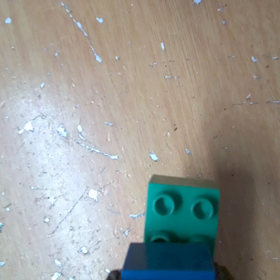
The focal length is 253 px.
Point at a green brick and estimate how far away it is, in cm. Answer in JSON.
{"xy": [181, 209], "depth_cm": 10.7}
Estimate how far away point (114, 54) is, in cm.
17.9
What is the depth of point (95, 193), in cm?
18.7
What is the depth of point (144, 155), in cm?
18.3
